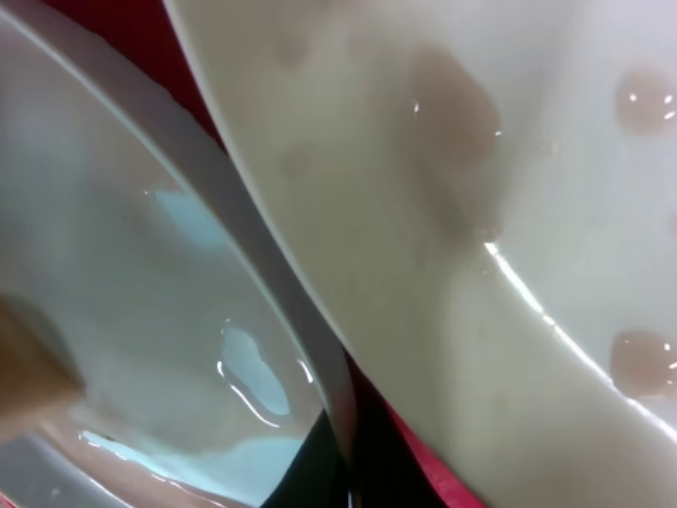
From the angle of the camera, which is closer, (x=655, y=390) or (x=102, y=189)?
(x=655, y=390)

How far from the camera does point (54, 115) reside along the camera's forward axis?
0.326 feet

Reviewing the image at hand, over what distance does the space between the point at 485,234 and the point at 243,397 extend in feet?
0.242

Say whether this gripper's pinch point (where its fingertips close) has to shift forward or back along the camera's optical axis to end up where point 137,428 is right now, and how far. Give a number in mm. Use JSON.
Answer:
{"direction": "forward", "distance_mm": 47}

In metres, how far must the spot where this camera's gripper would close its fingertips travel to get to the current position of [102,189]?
0.075

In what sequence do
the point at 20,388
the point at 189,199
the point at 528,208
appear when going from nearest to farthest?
the point at 528,208 → the point at 189,199 → the point at 20,388

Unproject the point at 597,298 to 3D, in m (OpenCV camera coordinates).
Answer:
(0.039, 0.007, 0.067)

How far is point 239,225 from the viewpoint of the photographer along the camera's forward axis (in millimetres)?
85

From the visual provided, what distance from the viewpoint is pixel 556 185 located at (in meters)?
0.063

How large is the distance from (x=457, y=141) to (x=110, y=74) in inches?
2.54

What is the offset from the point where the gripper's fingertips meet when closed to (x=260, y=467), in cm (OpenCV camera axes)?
(-2.4, 2.3, 2.8)

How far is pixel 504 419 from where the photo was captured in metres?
0.069

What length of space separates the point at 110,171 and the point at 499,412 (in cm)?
9.0

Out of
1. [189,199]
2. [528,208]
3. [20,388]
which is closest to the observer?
[528,208]

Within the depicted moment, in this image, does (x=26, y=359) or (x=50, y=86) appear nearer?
(x=50, y=86)

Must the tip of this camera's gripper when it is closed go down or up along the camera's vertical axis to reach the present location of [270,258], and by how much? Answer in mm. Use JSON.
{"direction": "up", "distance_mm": 34}

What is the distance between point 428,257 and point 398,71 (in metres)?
0.027

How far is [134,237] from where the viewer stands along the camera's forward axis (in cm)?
10.6

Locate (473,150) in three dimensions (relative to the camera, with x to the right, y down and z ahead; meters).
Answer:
(0.020, -0.015, 0.066)

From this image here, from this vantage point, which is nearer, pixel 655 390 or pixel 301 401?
pixel 655 390

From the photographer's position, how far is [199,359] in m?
0.115

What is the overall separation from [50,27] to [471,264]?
0.287ft

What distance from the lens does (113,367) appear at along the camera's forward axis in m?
0.132

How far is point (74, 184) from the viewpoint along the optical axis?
0.107 meters

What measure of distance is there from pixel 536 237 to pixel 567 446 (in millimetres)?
32

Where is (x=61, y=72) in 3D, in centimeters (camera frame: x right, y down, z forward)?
(-5.5, -3.6, 9.3)

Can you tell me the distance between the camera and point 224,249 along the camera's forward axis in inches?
3.71
